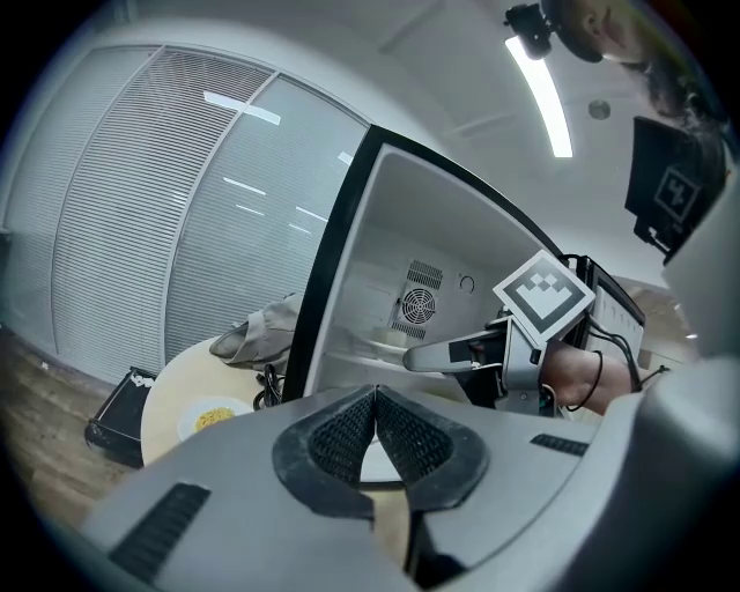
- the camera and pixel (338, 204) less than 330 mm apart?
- Yes
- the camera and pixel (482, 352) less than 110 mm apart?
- No
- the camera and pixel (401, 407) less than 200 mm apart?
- Yes
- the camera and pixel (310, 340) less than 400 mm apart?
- Yes
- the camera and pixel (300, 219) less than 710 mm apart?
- No
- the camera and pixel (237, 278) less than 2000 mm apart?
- Yes
